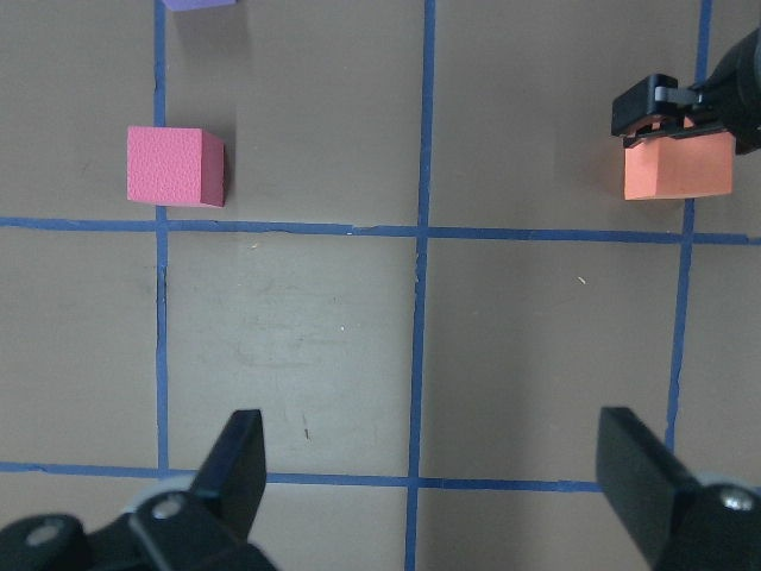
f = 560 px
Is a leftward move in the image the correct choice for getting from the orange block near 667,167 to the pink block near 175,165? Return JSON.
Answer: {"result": "yes"}
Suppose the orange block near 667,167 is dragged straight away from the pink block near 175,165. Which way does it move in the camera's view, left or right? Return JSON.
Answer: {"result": "right"}
